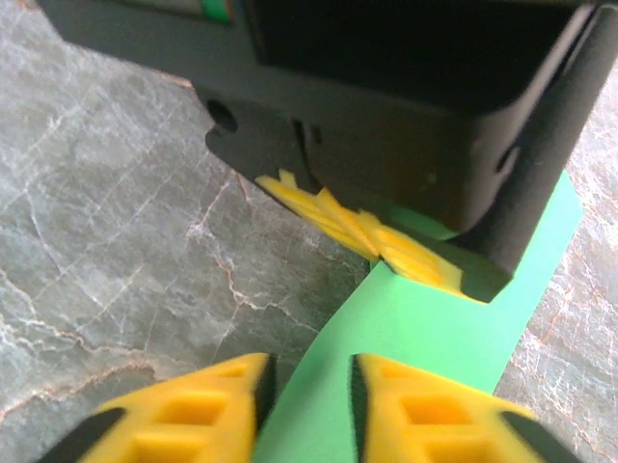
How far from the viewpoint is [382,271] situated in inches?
5.46

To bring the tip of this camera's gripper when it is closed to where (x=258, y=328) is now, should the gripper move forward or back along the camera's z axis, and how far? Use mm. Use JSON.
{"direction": "forward", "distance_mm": 28}

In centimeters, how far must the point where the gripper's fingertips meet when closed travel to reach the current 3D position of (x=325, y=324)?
3.7

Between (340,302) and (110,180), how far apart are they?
85 mm

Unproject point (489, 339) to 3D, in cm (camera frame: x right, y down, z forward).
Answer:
(7.2, 4.5, 15.3)

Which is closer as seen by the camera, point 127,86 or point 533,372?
point 127,86

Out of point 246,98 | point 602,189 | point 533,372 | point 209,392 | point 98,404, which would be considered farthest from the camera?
point 602,189

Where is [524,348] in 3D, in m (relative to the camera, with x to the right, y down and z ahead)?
(0.095, 0.054, 0.168)

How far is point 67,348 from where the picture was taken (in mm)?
99

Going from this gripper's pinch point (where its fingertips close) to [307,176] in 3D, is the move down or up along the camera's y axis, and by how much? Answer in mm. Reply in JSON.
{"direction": "up", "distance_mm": 43}

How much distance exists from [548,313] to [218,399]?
0.563ft

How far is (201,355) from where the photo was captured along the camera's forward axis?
11.2cm

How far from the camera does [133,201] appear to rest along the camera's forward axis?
115 millimetres

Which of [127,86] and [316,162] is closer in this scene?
[316,162]

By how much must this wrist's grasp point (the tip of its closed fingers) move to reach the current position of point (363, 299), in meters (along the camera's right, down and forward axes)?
(0.018, -0.010, 0.040)

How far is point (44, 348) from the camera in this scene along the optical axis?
9.7 cm

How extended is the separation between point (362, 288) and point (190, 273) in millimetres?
60

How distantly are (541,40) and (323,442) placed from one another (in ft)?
0.391

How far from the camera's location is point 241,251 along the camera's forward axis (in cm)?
12.5

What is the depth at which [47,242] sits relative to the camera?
10.3cm

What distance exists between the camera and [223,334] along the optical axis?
0.116 metres

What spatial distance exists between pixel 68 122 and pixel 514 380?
7.62 inches

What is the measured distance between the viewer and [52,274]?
101 mm

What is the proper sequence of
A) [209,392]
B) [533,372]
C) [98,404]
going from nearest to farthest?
[209,392] < [98,404] < [533,372]

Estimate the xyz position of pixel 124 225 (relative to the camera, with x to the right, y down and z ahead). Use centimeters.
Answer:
(-5.6, -0.1, 11.2)

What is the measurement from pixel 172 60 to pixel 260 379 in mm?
64

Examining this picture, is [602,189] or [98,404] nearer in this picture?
[98,404]
